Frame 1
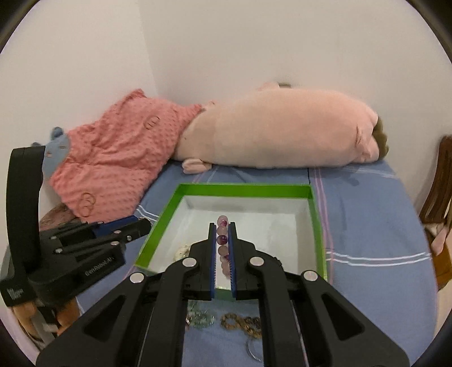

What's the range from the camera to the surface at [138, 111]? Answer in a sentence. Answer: Measured from the camera, the surface at [138, 111] is 19.4in away.
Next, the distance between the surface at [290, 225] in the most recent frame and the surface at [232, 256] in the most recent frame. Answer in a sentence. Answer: The distance of the surface at [290, 225] in the most recent frame from the surface at [232, 256] in the most recent frame is about 10.7in.
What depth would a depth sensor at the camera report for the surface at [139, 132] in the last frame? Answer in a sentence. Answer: Relative to the camera, the surface at [139, 132] in the last frame sits at a depth of 18.6in.
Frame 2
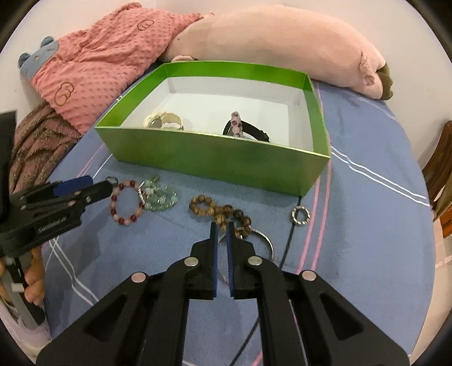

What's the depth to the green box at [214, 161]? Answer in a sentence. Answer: The green box at [214, 161] sits 6.9in from the camera.
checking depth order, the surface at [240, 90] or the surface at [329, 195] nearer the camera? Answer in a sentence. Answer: Comparing the surface at [240, 90] with the surface at [329, 195], the nearer to the camera is the surface at [329, 195].
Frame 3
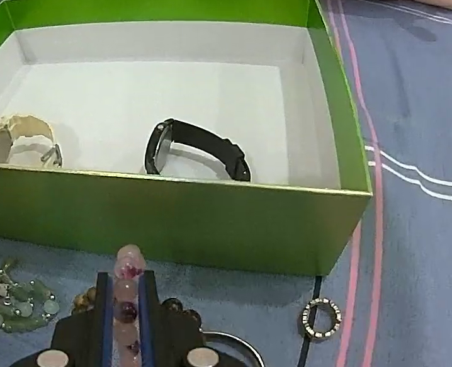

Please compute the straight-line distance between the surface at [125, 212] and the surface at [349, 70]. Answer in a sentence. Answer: The direct distance between the surface at [125, 212] and the surface at [349, 70] works out to 10.1in.
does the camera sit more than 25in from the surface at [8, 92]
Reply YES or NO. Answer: NO.
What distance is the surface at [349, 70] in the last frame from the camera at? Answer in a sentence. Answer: From where the picture was taken, the surface at [349, 70] in the last frame is about 13.2in away.
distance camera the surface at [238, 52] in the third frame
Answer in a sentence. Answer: The photo places the surface at [238, 52] in the third frame at a depth of 12.6in.
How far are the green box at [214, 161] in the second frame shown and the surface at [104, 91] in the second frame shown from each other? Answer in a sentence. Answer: A string stretched from the green box at [214, 161] in the second frame shown to the surface at [104, 91] in the second frame shown would measure 13.7in.
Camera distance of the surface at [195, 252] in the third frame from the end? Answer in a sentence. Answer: The distance between the lens and the surface at [195, 252] in the third frame from the end is 3.5in.
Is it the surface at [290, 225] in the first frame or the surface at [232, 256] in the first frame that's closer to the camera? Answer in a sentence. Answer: Looking at the surface at [290, 225] in the first frame and the surface at [232, 256] in the first frame, the camera sits closer to the surface at [232, 256] in the first frame.
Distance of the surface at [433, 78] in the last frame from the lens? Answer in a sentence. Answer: Looking through the camera, the surface at [433, 78] in the last frame is about 13.3in away.
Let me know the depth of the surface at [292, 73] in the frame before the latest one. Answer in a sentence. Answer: In camera coordinates, the surface at [292, 73] in the frame before the latest one has a depth of 9.3in.
